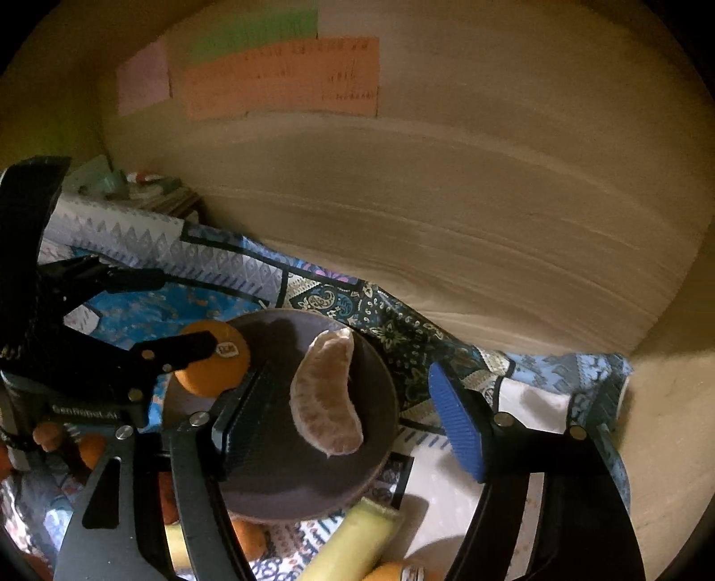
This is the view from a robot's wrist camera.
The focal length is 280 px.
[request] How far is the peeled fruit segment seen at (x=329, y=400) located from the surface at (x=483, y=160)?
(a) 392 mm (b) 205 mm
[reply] b
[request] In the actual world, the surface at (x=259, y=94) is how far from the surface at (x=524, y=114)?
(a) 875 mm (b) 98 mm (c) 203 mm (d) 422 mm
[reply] c
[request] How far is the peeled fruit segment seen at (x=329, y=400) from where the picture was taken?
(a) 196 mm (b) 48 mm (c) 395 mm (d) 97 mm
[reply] a
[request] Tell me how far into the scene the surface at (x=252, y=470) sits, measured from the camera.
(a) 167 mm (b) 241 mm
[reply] a
